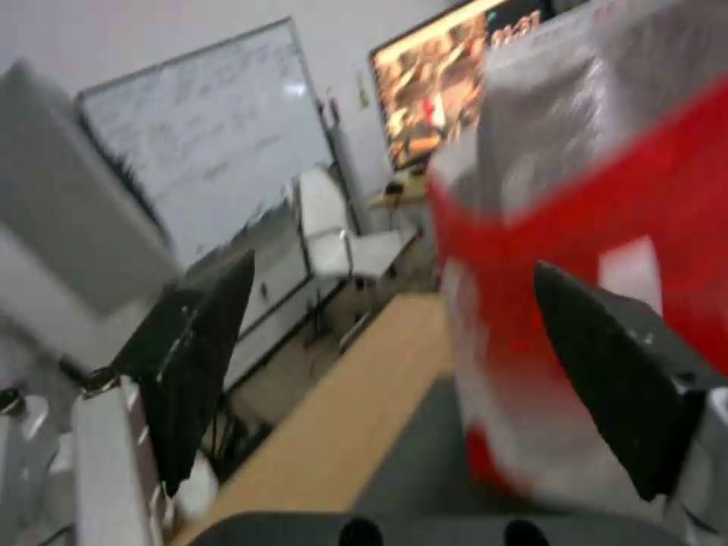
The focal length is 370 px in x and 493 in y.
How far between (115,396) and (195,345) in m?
0.020

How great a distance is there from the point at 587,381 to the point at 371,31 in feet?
13.232

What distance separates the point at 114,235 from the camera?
1.334 m

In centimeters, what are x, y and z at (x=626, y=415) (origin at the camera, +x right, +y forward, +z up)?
(6.2, 8.6, -2.5)

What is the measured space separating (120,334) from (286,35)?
2.181 meters

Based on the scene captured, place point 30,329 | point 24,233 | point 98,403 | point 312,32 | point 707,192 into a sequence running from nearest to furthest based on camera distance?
1. point 98,403
2. point 707,192
3. point 24,233
4. point 30,329
5. point 312,32

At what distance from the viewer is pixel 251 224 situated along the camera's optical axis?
2.869 meters

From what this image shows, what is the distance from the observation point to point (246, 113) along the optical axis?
9.480 ft

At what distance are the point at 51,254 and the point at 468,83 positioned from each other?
1.626 meters

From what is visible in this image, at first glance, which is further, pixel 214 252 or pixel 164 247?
pixel 214 252

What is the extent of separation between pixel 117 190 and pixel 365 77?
9.185 ft

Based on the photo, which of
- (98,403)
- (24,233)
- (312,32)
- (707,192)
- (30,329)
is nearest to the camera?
(98,403)

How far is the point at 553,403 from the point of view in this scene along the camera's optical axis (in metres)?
0.237

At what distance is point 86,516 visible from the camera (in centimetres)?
5.7

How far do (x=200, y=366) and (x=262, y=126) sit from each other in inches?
122.65

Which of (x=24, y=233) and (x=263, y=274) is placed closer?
(x=24, y=233)

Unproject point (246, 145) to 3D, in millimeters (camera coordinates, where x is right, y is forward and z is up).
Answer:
(-911, 2882, 759)

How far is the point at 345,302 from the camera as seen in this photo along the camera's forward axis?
3358mm

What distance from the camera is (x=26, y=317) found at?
210.4 centimetres

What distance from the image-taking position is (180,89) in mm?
2563

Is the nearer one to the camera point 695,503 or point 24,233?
point 695,503

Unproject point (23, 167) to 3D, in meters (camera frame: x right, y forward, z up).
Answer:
(-1.104, 1.185, 0.259)

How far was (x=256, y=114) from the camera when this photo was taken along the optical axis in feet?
9.648
